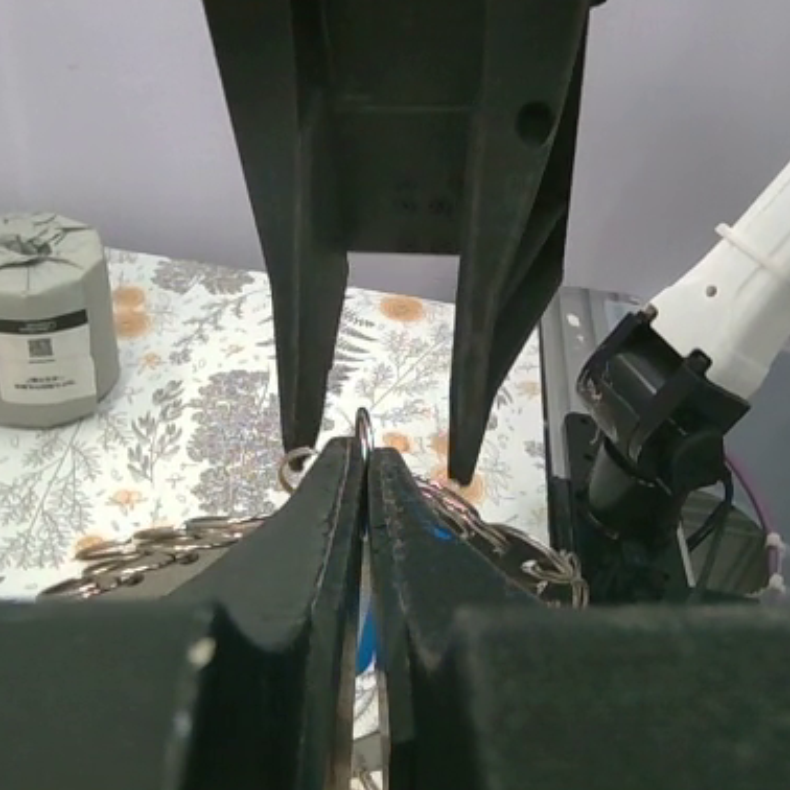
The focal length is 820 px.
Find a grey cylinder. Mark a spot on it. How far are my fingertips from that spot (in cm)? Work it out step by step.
Where the fingertips would meet: pixel (364, 460), depth ≈ 14.9 cm
Grey cylinder: pixel (24, 279), depth ≈ 51.4 cm
Ahead = object depth − fingertip depth = 51.4 − 14.9 = 36.5 cm
Right of the fingertips ≈ -21.8 cm
Down from the fingertips ≈ -6.9 cm
Distance = √(ahead² + right² + down²) = √(36.5² + (-21.8)² + (-6.9)²) = 43.1 cm
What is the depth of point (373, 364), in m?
0.670
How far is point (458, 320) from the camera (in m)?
0.183
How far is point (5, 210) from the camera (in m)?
0.799
